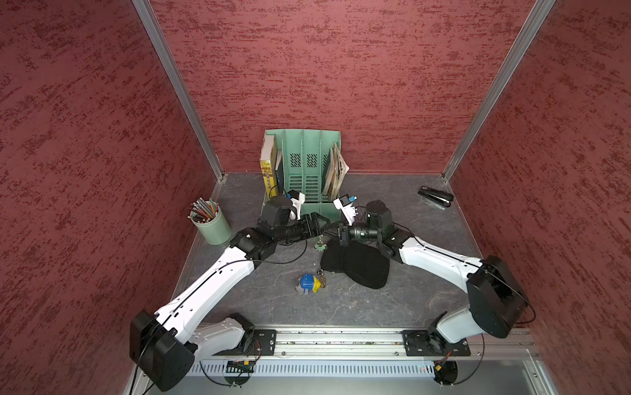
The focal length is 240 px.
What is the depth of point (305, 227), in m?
0.650
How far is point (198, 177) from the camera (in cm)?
106.7
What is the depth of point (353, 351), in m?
0.747
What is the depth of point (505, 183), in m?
0.882
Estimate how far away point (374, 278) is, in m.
0.864
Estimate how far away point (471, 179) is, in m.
1.086
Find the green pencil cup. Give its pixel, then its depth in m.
(217, 230), 0.916 m
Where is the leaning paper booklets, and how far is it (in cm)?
(338, 168), 95.1 cm
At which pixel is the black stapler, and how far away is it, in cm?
(446, 198), 109.8 cm
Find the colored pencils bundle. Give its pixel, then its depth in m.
(201, 210), 0.910 m
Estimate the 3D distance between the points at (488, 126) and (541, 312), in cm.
68.5
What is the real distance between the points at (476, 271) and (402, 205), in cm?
66.6
